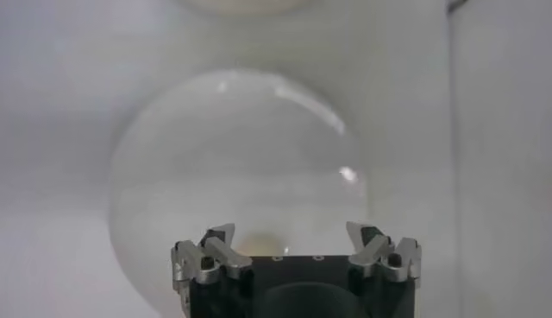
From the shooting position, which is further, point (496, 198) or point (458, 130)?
point (458, 130)

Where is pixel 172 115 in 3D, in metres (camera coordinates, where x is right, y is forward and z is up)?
(-0.128, 0.341, 0.059)

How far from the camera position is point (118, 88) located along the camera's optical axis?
340 millimetres

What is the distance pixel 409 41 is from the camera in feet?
1.328

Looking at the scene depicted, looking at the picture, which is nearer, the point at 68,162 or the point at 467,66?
the point at 68,162

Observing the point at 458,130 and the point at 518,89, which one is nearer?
the point at 518,89

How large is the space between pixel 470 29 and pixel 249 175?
1.211ft

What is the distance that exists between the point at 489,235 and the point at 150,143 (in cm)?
45.1

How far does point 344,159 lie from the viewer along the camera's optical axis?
1.218 ft

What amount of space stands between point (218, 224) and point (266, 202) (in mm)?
65

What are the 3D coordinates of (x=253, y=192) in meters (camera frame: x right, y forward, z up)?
(-0.032, 0.364, -0.036)

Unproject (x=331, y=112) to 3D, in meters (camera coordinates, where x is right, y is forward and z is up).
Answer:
(0.070, 0.375, 0.068)

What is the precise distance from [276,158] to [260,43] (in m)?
0.151

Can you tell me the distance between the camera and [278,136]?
36.8 cm

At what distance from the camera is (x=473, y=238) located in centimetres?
39.8

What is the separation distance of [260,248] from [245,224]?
0.037 metres

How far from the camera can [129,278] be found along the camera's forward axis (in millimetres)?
336

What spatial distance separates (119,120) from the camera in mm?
340

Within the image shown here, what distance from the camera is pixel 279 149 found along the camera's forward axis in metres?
0.369

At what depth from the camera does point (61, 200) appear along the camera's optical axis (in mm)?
328

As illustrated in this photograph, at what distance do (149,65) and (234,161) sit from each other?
15.6 cm
